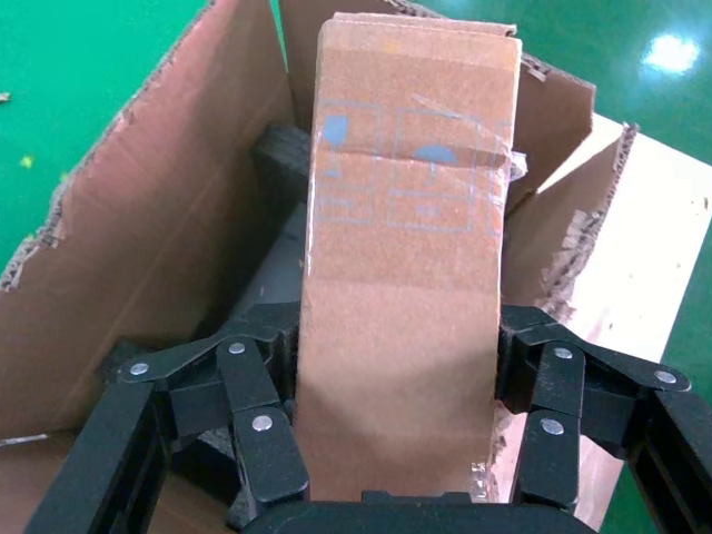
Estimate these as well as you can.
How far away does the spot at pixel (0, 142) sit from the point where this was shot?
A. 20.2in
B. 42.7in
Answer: A. 20.2in
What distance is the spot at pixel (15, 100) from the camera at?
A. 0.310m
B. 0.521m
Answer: B. 0.521m
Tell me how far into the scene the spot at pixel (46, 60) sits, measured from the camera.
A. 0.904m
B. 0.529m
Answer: B. 0.529m
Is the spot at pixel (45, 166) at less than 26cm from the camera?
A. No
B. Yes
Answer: A. No
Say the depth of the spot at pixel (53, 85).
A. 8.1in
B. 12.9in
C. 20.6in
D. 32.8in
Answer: C. 20.6in
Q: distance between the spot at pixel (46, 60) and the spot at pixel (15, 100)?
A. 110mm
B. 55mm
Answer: B. 55mm
